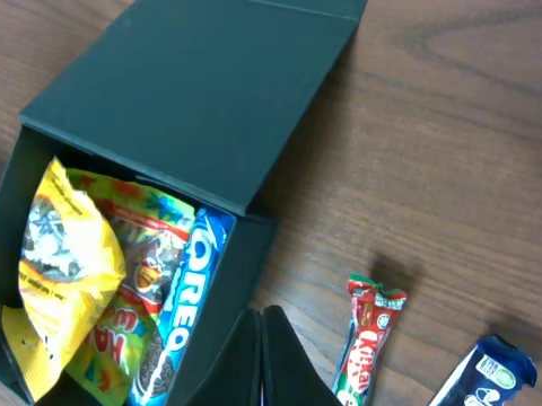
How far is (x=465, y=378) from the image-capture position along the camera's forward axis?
22.7cm

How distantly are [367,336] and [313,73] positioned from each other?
179 mm

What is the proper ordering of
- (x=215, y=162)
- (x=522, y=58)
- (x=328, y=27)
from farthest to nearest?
1. (x=328, y=27)
2. (x=522, y=58)
3. (x=215, y=162)

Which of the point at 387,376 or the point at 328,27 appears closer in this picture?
the point at 387,376

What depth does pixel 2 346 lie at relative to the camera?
0.922ft

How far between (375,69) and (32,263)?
1.027ft

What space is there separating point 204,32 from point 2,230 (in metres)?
0.229

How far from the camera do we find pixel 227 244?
0.697 ft

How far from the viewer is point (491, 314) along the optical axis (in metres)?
0.241

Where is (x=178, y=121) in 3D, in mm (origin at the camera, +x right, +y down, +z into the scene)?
(-64, -56, 249)

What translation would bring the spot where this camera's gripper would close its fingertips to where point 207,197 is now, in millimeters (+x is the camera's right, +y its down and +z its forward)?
(-34, -37, 123)

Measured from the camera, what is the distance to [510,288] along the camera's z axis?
239 millimetres

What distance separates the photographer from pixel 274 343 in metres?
0.072

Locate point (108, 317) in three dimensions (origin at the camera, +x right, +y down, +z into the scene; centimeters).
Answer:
(-13.3, 9.4, 29.4)

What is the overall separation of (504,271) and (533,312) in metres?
0.029

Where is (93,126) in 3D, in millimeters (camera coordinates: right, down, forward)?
(-127, -54, 255)

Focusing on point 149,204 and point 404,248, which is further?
point 149,204

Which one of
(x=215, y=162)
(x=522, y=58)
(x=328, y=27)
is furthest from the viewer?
(x=328, y=27)

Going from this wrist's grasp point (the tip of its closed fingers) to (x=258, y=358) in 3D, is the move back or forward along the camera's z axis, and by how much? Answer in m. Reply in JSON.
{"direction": "back", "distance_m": 0.027}

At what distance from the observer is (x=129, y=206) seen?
290mm

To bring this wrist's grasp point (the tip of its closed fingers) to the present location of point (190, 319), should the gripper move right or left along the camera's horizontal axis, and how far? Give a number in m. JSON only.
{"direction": "left", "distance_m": 0.052}

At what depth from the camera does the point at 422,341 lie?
0.251 metres

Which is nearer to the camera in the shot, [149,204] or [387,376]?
[387,376]

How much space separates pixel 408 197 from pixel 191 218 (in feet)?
0.517

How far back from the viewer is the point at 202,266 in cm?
25.6

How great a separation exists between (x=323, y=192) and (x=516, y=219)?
0.415ft

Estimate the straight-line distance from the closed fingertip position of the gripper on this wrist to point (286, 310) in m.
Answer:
0.191
